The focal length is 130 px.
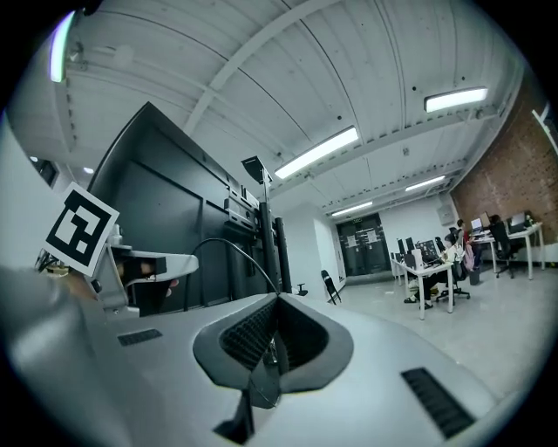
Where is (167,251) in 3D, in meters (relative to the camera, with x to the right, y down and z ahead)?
(-0.257, 0.057, 0.250)

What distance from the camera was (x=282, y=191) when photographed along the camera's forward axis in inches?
109.15

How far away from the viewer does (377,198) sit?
3.716 metres

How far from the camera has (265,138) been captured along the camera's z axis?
5.368 feet

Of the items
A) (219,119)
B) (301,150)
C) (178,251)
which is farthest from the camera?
(301,150)

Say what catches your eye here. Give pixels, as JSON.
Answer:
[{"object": "cable", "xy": [241, 252]}]

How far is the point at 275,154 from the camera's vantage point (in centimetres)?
195.7

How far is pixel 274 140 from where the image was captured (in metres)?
1.697

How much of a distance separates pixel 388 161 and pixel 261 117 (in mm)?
2660

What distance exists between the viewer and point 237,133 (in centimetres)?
148.6

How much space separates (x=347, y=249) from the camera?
517.7 cm

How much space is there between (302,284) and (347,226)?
11.503 ft

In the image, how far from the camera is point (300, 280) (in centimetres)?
349.5

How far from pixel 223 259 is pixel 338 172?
2864 mm

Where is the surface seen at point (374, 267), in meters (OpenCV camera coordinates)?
(3.840, 1.626, 4.390)

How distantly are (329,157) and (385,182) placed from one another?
2223mm

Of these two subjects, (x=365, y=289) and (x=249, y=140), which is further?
(x=365, y=289)

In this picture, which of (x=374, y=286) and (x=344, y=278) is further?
(x=344, y=278)
